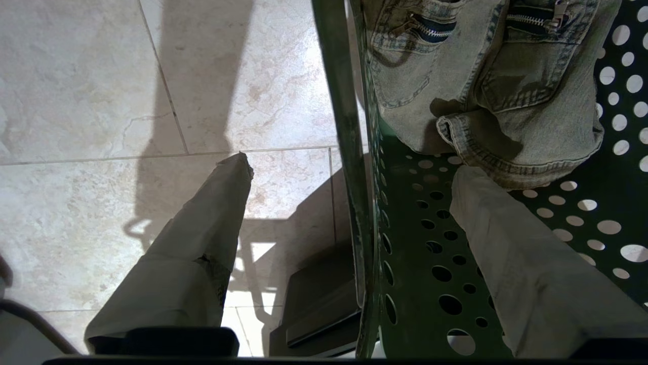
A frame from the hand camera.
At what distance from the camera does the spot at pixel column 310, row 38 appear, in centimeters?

Roughly 41 cm.

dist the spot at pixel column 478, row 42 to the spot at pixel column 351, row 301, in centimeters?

Roughly 29 cm.

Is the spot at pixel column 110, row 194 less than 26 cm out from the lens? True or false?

False.

